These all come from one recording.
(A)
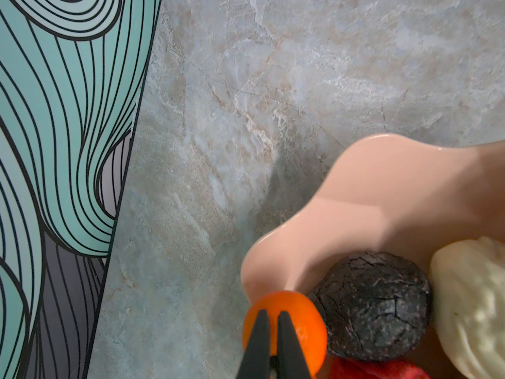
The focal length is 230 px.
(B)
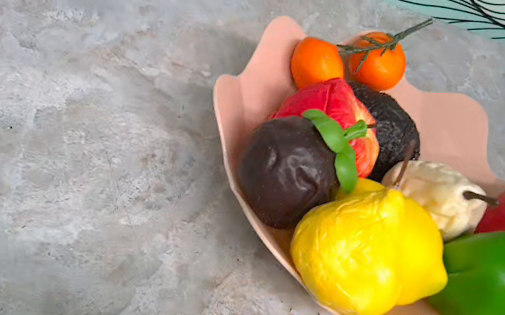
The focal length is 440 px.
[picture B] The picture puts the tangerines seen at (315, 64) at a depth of 12.7 inches.
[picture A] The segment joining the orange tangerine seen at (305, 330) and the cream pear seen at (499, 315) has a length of 3.5 inches.
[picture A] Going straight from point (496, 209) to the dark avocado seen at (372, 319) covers 3.8 inches.
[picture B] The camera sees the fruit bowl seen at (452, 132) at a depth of 15.1 inches.
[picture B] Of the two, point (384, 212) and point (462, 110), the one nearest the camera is point (384, 212).
